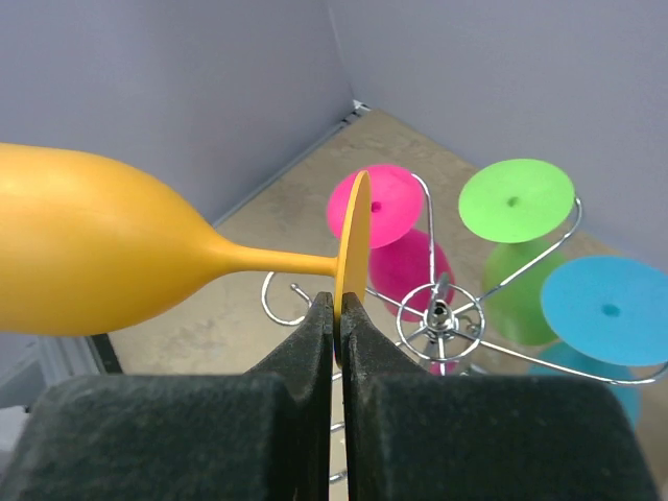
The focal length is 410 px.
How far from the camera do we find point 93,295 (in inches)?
5.73

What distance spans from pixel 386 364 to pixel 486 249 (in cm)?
60.6

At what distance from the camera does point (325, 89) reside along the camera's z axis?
87.5 cm

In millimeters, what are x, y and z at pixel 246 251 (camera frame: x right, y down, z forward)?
(-37, -2, 163)

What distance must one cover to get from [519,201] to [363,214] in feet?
0.545

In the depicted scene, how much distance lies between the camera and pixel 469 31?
56.7 cm

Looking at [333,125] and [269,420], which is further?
[333,125]

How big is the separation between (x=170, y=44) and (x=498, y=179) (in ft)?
1.892

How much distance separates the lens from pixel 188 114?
2.344ft

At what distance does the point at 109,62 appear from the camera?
1.949 feet

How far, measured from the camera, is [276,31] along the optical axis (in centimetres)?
73.1

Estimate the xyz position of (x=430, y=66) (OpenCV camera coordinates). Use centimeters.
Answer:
(14.8, -31.3, 67.2)

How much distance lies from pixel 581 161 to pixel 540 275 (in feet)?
1.061

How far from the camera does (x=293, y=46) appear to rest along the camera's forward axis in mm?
770

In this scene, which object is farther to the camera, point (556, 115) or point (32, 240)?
point (556, 115)

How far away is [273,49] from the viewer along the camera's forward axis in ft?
2.458

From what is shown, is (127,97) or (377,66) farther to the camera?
(377,66)

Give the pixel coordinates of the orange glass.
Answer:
(94, 257)
